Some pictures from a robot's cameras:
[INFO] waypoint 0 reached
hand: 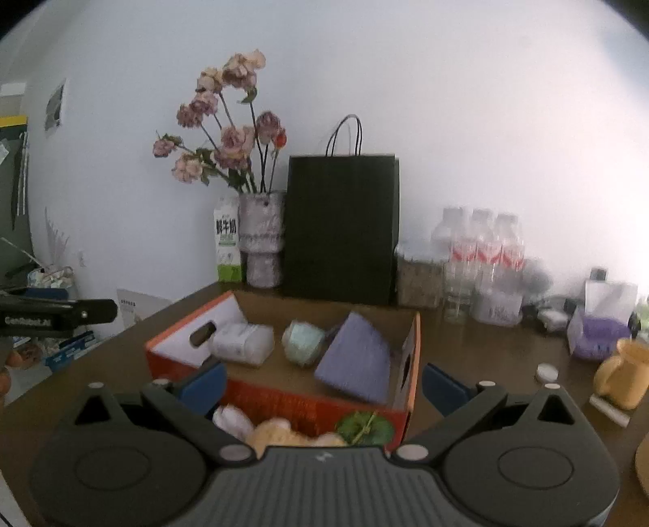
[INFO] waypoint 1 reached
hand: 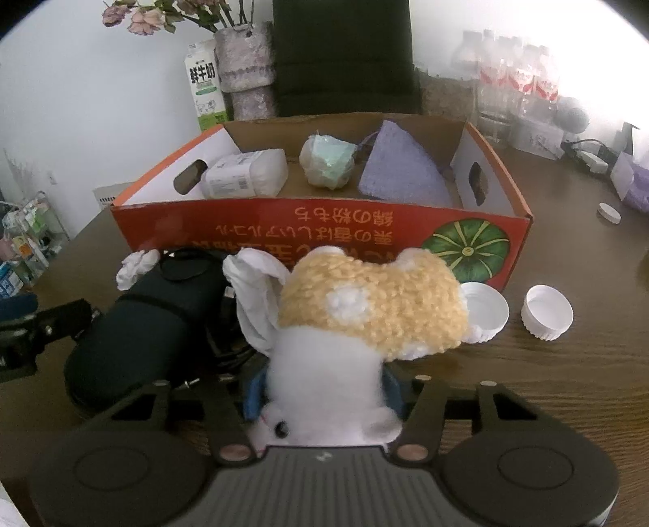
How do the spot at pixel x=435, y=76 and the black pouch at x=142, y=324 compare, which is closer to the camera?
The black pouch at x=142, y=324

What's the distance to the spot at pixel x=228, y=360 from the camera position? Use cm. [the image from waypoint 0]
44.0 cm

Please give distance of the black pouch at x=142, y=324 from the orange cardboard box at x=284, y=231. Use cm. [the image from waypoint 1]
10.8 cm

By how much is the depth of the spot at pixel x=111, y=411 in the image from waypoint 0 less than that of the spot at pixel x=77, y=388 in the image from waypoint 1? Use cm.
6.3 cm

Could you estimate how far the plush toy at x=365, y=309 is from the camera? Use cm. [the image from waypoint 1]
12.2 cm

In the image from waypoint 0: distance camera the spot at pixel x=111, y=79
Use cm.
85.5 cm

